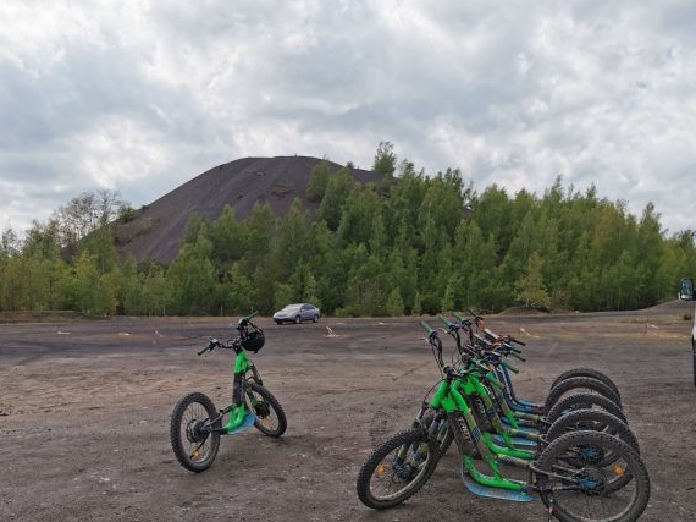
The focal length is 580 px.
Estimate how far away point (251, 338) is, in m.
6.30
